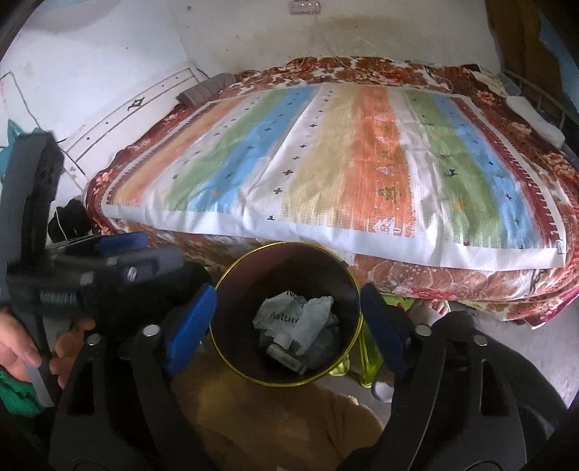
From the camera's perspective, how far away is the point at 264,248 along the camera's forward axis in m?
0.399

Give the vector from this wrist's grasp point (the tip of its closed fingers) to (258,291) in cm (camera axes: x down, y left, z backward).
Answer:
(9.5, 6.3, -32.8)

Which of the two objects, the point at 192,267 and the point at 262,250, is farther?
the point at 192,267

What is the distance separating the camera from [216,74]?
1325 mm

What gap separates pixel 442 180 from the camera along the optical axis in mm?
345

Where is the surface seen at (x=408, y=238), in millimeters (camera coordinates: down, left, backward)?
(13, -186, -307)

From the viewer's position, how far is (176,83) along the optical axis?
46.53 inches

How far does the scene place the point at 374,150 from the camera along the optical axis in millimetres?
441

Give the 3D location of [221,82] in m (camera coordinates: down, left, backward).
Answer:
(-0.963, 0.430, -1.182)

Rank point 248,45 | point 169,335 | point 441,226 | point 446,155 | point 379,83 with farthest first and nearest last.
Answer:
1. point 248,45
2. point 379,83
3. point 446,155
4. point 441,226
5. point 169,335

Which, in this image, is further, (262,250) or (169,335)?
(262,250)

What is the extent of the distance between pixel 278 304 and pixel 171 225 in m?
0.302

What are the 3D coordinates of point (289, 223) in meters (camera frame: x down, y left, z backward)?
(-0.010, -0.004, -0.373)

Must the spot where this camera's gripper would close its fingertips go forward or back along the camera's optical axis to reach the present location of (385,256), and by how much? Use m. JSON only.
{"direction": "forward", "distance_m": 0.199}

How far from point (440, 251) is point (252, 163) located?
0.421 meters

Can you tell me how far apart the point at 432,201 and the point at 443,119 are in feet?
1.408

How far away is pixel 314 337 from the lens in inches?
16.23

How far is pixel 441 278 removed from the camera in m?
0.304

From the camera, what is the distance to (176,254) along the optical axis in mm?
128

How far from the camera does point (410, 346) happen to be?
64 mm

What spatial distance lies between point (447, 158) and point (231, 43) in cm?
152.5

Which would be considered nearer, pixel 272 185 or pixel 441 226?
pixel 441 226

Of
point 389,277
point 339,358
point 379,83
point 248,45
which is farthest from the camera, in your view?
point 248,45

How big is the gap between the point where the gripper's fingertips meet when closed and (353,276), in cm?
21.9

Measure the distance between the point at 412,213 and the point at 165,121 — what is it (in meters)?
1.279

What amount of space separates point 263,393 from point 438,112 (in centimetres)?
89.6

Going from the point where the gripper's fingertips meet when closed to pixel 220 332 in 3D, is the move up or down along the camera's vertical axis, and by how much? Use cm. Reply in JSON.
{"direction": "down", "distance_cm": 13.6}
